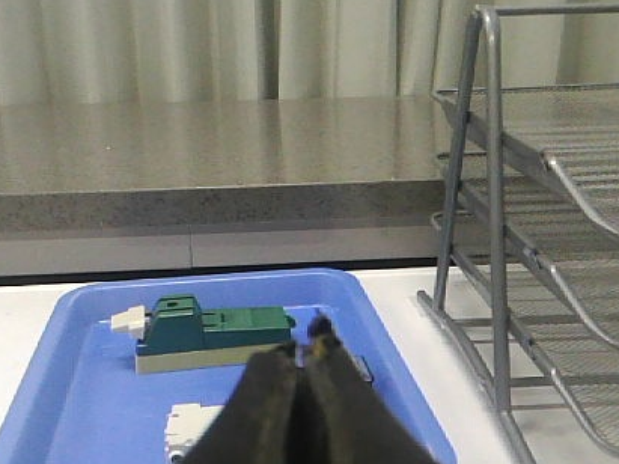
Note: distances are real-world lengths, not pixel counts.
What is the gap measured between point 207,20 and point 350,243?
0.667 meters

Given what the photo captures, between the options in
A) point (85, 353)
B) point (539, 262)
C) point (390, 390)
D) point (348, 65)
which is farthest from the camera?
point (348, 65)

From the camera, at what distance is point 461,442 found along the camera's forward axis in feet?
1.608

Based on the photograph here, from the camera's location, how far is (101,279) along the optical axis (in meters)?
0.771

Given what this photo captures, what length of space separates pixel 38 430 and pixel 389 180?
0.420m

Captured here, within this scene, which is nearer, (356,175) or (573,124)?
(573,124)

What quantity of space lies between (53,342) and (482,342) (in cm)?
33.7

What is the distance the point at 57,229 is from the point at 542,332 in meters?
0.472

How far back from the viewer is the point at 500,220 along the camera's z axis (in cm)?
46.9

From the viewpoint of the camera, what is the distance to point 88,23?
1.222 meters

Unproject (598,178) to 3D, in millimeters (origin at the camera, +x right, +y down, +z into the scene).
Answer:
(199, -37, 515)

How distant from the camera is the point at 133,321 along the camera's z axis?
570 mm

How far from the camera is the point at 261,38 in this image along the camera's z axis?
1.273 metres

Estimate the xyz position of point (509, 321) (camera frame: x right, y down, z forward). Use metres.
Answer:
(0.132, 0.059, 0.490)

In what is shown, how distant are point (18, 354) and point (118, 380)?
4.23 inches

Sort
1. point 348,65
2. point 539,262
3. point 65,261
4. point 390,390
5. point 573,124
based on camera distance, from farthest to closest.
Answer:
1. point 348,65
2. point 65,261
3. point 573,124
4. point 390,390
5. point 539,262

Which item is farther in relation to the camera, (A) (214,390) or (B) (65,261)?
(B) (65,261)

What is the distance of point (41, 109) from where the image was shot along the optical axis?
1.228m

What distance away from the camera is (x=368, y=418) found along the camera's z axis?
0.092 m

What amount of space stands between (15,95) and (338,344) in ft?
4.208

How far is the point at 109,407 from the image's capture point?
526 mm

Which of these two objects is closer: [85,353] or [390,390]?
[390,390]

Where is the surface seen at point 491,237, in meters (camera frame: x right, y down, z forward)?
(0.116, 0.003, 0.473)
